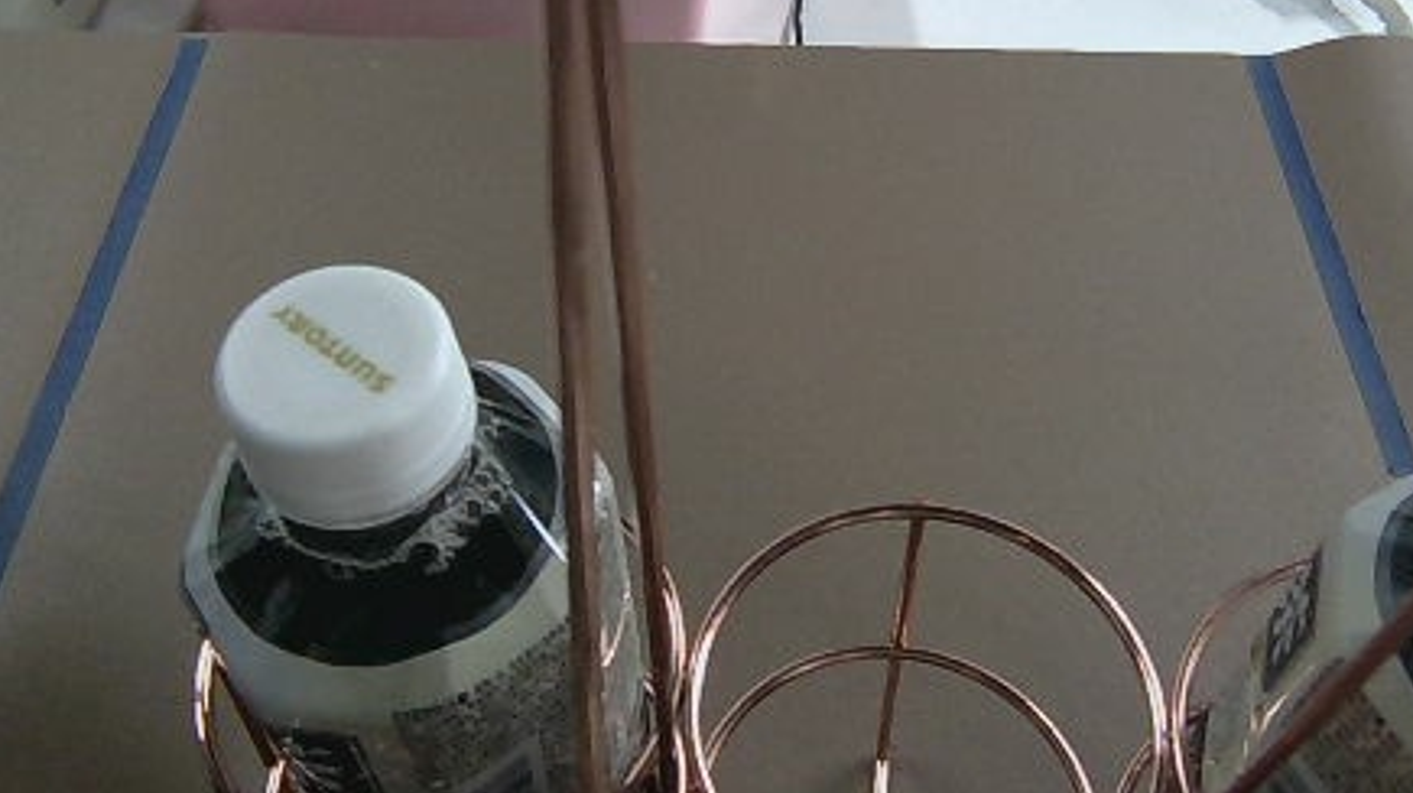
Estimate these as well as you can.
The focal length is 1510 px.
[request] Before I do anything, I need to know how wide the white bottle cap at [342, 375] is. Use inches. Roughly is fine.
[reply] 1
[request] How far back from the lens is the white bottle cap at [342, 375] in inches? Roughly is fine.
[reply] 7
